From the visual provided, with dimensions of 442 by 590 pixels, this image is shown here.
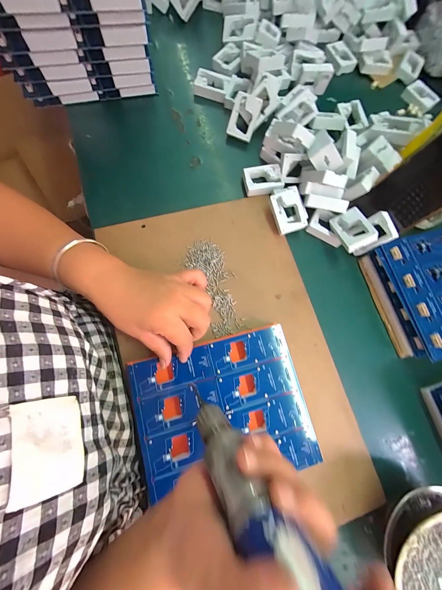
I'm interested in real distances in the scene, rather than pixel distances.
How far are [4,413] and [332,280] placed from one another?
0.39 metres

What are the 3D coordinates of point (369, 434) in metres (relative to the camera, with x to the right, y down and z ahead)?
(0.215, 0.202, 0.338)

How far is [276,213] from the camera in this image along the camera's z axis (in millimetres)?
333

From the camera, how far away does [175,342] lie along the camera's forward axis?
0.782 feet

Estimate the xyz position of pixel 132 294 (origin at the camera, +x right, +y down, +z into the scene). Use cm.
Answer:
(-8.5, -0.1, 22.3)

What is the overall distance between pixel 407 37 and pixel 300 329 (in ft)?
1.97

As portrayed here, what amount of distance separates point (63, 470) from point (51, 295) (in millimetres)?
137

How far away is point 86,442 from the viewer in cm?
17.1

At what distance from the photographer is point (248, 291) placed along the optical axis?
1.068 feet

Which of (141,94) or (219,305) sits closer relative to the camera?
(219,305)

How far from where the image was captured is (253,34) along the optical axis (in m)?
0.40

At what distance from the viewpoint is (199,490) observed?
0.17 meters

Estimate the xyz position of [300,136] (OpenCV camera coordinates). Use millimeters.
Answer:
(109, -216, 317)

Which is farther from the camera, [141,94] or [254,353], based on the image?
[141,94]

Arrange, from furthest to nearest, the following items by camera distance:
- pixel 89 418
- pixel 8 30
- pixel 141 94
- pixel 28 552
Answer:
1. pixel 141 94
2. pixel 8 30
3. pixel 89 418
4. pixel 28 552

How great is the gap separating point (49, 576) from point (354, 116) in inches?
25.23

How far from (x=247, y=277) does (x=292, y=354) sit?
12.1 cm

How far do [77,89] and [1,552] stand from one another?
51.4 centimetres

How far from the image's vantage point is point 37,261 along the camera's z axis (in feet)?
0.80

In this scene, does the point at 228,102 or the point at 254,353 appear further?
the point at 228,102

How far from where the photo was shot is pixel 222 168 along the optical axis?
368mm

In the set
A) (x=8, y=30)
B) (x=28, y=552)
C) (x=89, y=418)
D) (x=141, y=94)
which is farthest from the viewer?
(x=141, y=94)

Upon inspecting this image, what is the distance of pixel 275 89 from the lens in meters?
0.36
